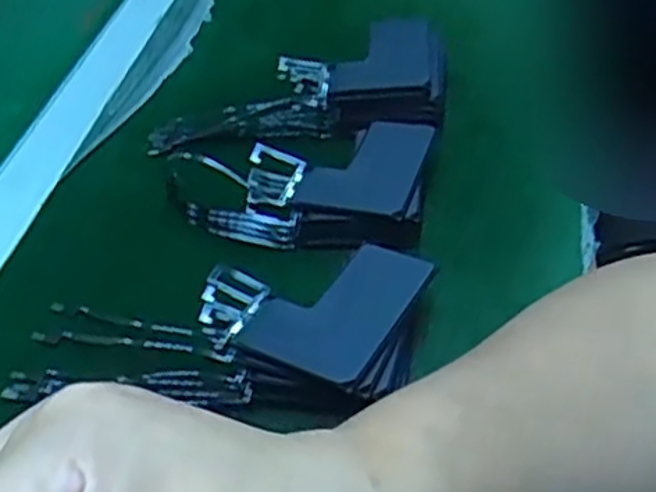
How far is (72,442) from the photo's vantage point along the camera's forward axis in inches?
6.74

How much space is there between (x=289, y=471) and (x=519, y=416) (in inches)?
3.06

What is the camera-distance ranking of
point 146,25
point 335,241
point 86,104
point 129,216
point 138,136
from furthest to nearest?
point 146,25
point 86,104
point 138,136
point 129,216
point 335,241

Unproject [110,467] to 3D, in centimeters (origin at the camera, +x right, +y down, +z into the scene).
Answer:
(-4.4, 4.5, 17.1)

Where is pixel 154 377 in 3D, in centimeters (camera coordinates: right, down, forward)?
(-7.4, 5.6, 36.1)

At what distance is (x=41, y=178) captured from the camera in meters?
0.491

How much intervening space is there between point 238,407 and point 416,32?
0.255 metres

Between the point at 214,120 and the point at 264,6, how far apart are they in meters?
0.222

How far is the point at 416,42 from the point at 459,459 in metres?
0.325

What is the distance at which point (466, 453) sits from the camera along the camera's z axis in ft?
0.713

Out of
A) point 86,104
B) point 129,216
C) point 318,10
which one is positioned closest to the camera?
point 129,216

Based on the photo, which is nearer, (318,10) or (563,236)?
(563,236)

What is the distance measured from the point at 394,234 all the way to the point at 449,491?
0.715 feet

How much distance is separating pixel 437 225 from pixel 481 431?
0.226 metres

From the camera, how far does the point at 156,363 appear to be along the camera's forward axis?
363 millimetres

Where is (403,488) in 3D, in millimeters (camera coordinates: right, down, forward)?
(18, 58, 203)

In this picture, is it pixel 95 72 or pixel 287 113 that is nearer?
pixel 287 113

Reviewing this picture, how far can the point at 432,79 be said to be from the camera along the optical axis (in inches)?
19.06

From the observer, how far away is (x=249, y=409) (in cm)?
35.9

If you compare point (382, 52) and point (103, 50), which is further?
point (103, 50)

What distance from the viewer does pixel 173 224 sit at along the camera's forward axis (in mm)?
448

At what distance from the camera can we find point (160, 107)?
0.532 metres

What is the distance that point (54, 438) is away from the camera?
0.171 m
